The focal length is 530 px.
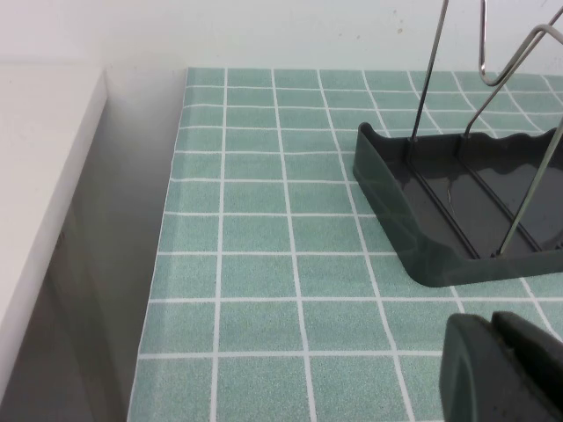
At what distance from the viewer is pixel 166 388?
0.929ft

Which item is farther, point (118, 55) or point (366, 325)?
point (118, 55)

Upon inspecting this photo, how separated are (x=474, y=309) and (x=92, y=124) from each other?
404 mm

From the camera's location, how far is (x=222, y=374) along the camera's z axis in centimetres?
29.1

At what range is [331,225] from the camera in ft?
1.309

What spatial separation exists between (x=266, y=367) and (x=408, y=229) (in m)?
0.140

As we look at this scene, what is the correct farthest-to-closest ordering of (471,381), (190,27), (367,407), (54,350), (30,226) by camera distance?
(54,350)
(190,27)
(30,226)
(367,407)
(471,381)

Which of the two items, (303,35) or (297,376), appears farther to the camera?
(303,35)

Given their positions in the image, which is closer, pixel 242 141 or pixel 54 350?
pixel 242 141

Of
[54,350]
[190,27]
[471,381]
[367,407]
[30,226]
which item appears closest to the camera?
[471,381]

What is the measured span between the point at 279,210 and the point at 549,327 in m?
0.198

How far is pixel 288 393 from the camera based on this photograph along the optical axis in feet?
0.936

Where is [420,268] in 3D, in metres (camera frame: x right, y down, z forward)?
(0.095, 0.034, 0.356)

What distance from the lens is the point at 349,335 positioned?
0.319m

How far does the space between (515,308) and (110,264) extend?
1.919 feet

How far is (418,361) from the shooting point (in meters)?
0.307

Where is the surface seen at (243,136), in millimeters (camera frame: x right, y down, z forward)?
(-32, -76, 495)

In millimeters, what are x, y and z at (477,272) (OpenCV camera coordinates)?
(133, 37, 358)

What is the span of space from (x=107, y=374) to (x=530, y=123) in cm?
73.6

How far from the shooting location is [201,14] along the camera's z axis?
0.564m

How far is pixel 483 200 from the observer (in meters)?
0.459

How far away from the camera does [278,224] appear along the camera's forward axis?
0.396 m

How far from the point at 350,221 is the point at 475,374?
1.053 feet
